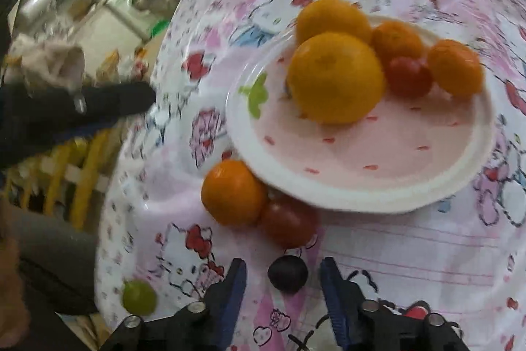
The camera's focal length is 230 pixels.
Which word should not go in the gap of 'in real life, the biggest mandarin located at <336, 81> is ___ than the dark round grape located at <289, 271>', smaller or bigger? smaller
If one were laid flat on top of the other, which could completely hide the other from above, the dark round grape located at <289, 271> or the biggest mandarin located at <336, 81>? the biggest mandarin
Suppose the plate located at <409, 154> moved straight down the image without any sideways drift. Would it end up in the left half of the frame? no
Where would the plate located at <409, 154> land, bottom or top, once the image is given a quarter-turn clockwise? bottom
